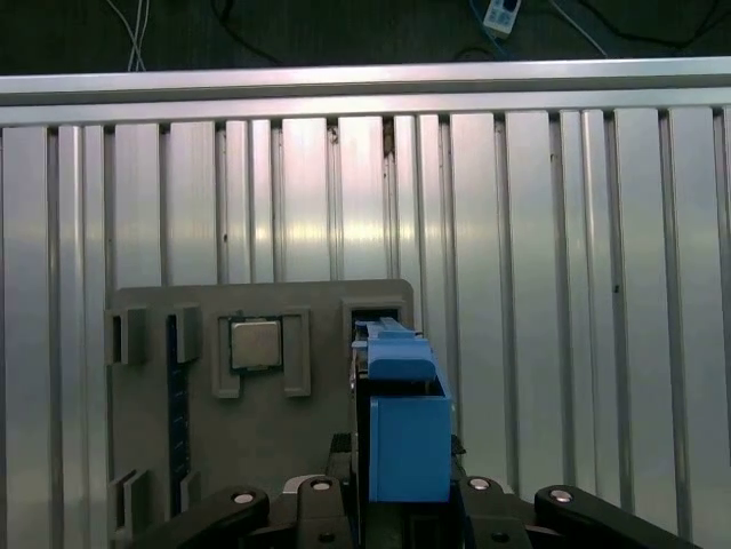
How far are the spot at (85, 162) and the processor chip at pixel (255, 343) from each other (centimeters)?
18.1

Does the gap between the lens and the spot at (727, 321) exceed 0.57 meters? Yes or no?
no

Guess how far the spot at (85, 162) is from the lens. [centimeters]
32.2

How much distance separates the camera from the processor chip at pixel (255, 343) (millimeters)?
300

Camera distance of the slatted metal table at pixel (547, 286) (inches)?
12.7

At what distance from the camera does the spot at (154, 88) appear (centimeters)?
32.2

